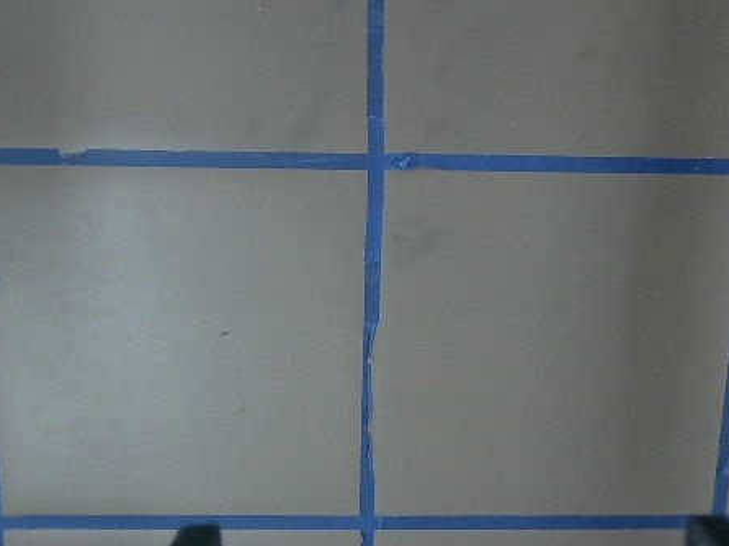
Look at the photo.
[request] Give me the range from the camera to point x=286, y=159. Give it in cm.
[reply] Approx. 46.5 cm.
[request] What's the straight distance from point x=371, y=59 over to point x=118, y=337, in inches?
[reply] Approx. 9.2 in.
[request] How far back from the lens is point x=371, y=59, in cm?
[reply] Approx. 45.3 cm.
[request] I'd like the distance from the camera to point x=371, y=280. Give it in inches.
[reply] Approx. 18.9 in.
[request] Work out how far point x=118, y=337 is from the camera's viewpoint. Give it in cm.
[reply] Approx. 48.8 cm.
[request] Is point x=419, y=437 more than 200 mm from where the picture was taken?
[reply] Yes.
